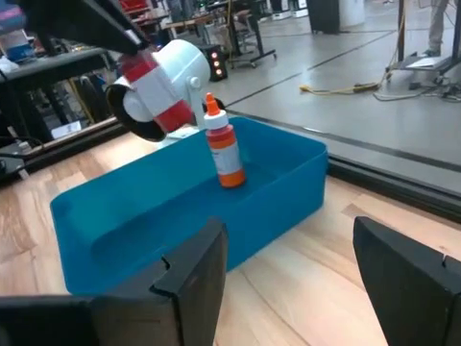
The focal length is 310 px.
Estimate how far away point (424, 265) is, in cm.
6.9
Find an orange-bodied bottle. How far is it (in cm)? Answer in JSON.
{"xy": [227, 148], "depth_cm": 38.0}
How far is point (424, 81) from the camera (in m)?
2.912
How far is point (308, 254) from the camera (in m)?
0.287
